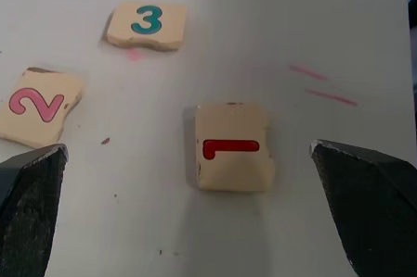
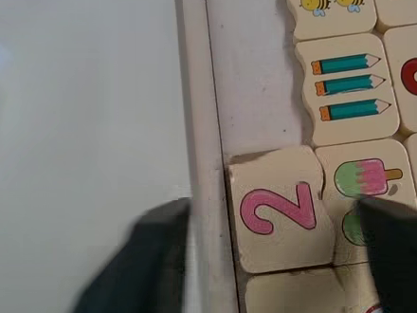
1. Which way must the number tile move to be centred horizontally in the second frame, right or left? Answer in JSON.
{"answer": "left"}
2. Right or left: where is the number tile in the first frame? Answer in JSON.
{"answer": "left"}
